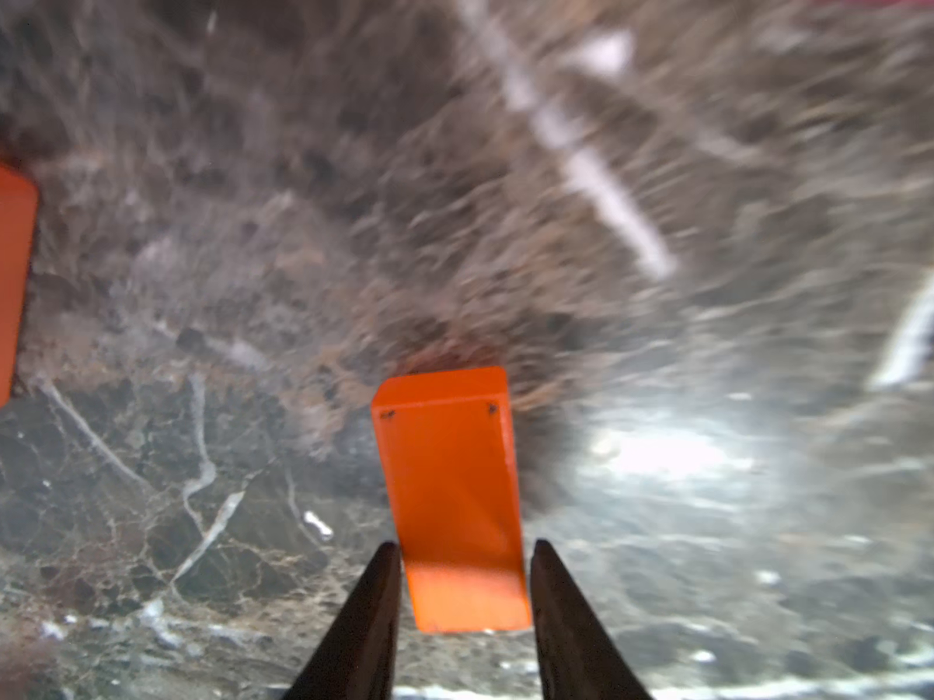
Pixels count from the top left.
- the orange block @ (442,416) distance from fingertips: 4 cm.
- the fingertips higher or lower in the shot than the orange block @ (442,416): Lower.
